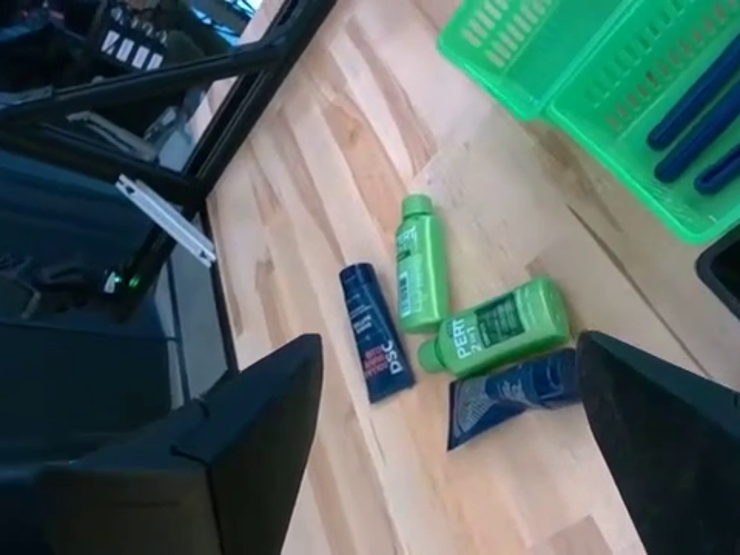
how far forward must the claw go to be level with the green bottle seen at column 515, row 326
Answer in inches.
~6.3 inches
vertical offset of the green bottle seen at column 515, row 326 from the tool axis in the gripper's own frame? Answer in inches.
Down 2.8 inches
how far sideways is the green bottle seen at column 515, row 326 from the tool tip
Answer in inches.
Right 1.9 inches
